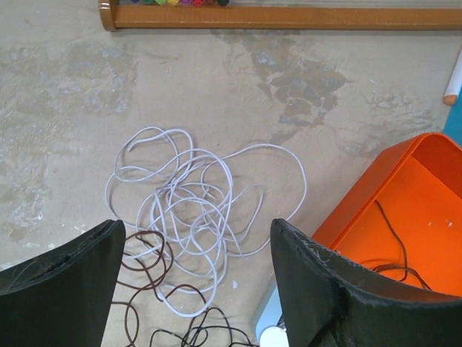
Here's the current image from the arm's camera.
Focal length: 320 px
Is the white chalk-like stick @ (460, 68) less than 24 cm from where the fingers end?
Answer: no
